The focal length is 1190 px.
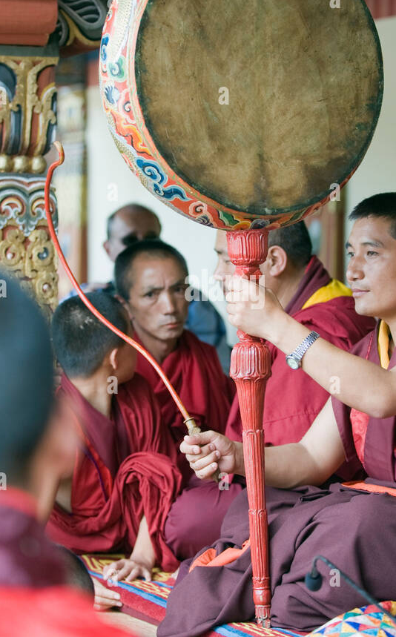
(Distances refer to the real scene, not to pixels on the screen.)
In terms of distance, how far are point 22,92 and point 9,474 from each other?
111 inches

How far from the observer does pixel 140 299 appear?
4.48 meters

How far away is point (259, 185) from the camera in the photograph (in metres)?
2.76

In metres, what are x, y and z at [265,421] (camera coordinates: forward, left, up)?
(3.66, -0.21, -0.32)

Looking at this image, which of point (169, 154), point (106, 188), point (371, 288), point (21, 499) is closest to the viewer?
point (21, 499)

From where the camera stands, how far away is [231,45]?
2.76 m

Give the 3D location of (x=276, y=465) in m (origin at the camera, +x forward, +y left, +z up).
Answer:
(3.33, -0.22, -0.41)

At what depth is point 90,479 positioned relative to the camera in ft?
12.7

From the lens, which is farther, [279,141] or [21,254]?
[21,254]

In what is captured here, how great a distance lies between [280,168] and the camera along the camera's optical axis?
279 centimetres

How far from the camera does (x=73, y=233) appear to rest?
32.2 ft

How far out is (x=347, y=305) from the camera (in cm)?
383

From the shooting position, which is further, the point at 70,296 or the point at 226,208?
the point at 70,296

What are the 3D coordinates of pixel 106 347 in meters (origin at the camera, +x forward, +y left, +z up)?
(3.97, 0.30, -0.10)

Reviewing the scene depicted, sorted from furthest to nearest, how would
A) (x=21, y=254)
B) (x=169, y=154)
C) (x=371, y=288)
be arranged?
(x=21, y=254)
(x=371, y=288)
(x=169, y=154)

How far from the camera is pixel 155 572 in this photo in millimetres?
3811

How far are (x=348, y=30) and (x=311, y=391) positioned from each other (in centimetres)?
120

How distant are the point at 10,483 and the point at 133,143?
1.69 meters

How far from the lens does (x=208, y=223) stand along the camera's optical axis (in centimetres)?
285

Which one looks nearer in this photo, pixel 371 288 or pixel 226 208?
pixel 226 208

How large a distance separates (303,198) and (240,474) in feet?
2.67

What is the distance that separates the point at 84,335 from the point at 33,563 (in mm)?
2864

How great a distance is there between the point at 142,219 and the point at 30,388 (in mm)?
4374
